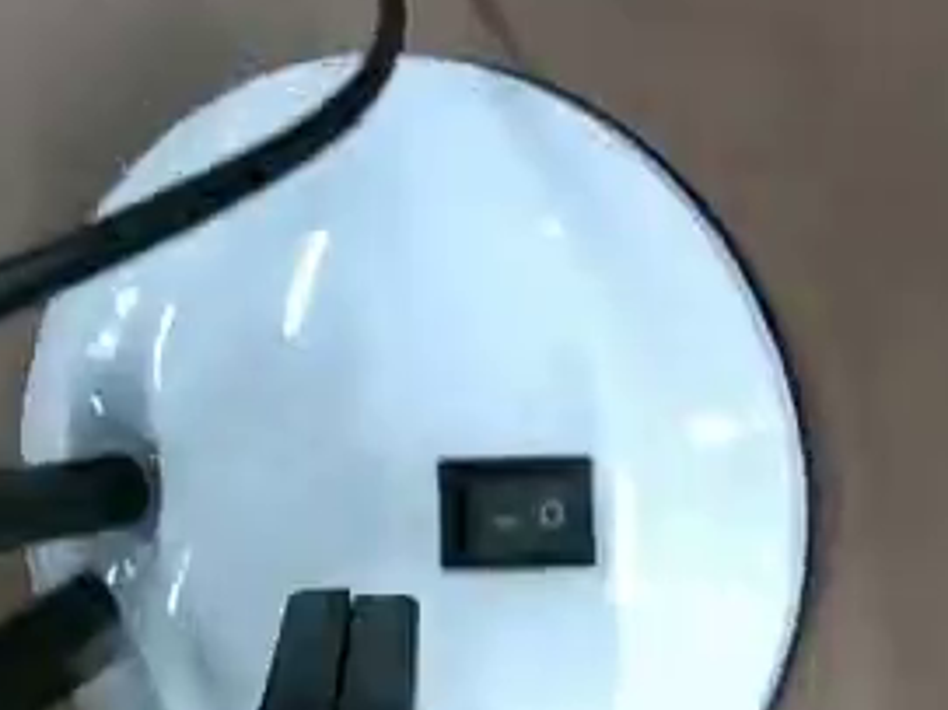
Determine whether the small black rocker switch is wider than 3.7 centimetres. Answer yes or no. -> no
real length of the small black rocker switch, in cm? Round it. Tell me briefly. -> Looks like 2 centimetres.
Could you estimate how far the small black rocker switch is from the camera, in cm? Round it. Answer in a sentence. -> I'd estimate 20 centimetres.
